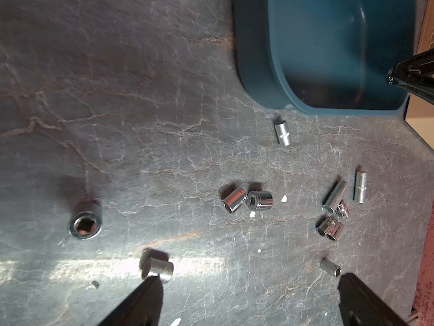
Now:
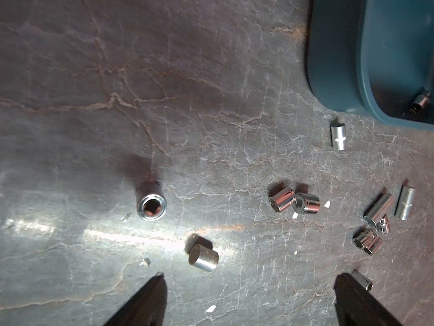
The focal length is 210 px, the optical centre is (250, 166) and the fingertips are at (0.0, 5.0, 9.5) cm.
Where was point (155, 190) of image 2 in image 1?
[92, 209]
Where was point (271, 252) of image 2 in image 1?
[233, 254]
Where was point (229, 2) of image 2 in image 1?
[150, 19]
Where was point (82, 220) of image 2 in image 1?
[12, 252]
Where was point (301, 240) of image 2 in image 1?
[263, 237]
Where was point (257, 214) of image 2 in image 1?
[212, 218]
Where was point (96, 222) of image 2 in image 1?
[28, 251]
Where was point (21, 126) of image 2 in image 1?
out of view
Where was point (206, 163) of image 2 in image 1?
[148, 175]
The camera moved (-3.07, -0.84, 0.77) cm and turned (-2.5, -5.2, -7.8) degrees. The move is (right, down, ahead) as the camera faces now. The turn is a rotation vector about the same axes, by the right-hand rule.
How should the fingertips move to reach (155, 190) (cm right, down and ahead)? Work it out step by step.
Same point in image 1: (92, 209)
Lens distortion: small
Corrected for the turn = (92, 209) rotated by (2.5, 5.2, 7.8) degrees = (117, 178)
Shift in x = 117 - 155 = -38 px
Pixels from centre = 117 - 250 = -133 px
Depth = (focal length * move right - pixels from centre * move ahead) / shift = (210 * (-3.07) - (-133) * 0.77) / (-38) = (-644.7 - (-102.41)) / (-38) = -542.29 / (-38) = 14.3 cm
Right of the camera = (x - centre x) * depth / focal length = (155 - 250) * 14.3 / 210 = -6.5 cm
Down from the camera = (y - centre y) * depth / focal length = (190 - 166) * 14.3 / 210 = 1.6 cm
Offset = (right, down, depth) - fingertips = (-6.5, 1.6, 14.3) - (0.0, 5.0, 9.5) = (-6.5, -3.4, 4.8) cm
Between the fingers? no
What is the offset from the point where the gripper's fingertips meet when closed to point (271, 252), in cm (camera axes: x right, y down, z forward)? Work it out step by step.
Same point in image 1: (233, 254)
Lens distortion: small
Corrected for the turn = (233, 254) rotated by (2.5, 5.2, 7.8) degrees = (241, 241)
Shift in x = 241 - 271 = -30 px
Pixels from centre = 241 - 250 = -9 px
Depth = (focal length * move right - pixels from centre * move ahead) / shift = (210 * (-3.07) - (-9) * 0.77) / (-30) = (-644.7 - (-6.93)) / (-30) = -637.77 / (-30) = 21.3 cm
Right of the camera ≈ 2.2 cm
Down from the camera ≈ 8.2 cm
Offset = (right, down, depth) - fingertips = (2.2, 8.2, 21.3) - (0.0, 5.0, 9.5) = (2.2, 3.2, 11.8) cm
Between the fingers? no
